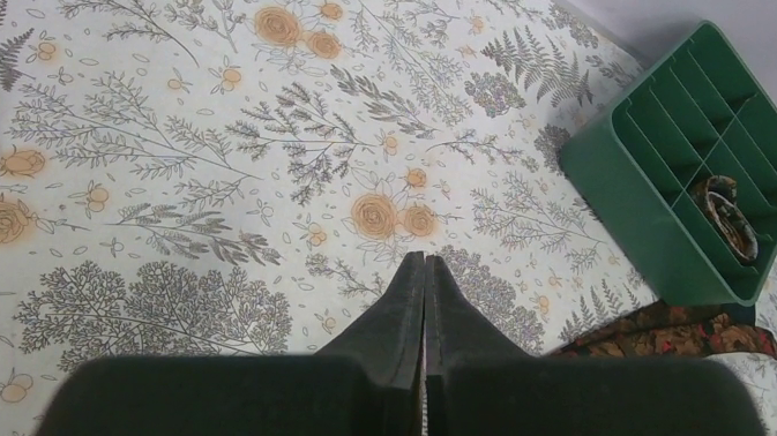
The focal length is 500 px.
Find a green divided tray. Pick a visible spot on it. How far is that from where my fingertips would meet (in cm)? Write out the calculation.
Where the fingertips would meet: at (428, 266), depth ≈ 14.9 cm
Green divided tray: at (693, 126), depth ≈ 56.6 cm
Forward = object depth - fingertip depth = 56.6 - 14.9 = 41.7 cm
Right of the fingertips ≈ 29.8 cm
Down from the fingertips ≈ -10.8 cm
Distance = sqrt(forward^2 + right^2 + down^2) = sqrt(41.7^2 + 29.8^2 + (-10.8)^2) = 52.4 cm
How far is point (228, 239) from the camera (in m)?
0.35
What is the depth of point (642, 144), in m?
0.50
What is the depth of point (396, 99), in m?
0.45
